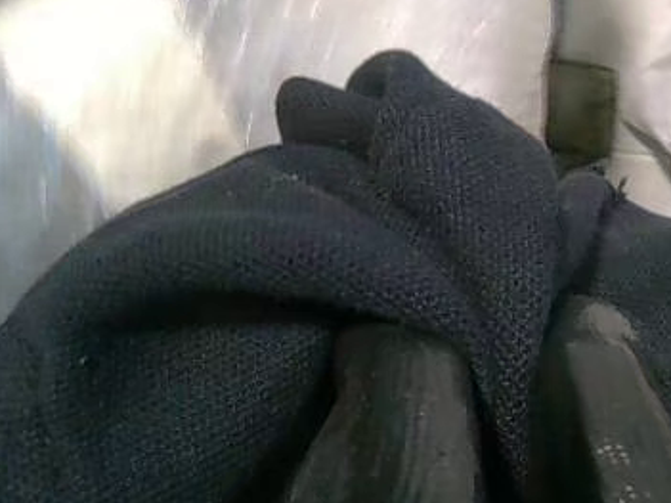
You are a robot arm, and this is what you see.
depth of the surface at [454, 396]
about 0.069 metres
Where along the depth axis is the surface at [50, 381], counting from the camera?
about 0.075 metres
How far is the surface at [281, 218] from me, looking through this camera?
about 0.081 metres
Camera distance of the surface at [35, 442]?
about 0.074 metres
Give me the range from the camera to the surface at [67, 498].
about 0.072 metres
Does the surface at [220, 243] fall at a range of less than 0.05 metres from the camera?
no
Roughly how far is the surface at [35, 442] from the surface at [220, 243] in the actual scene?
about 0.025 metres
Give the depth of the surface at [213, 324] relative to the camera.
about 0.081 metres
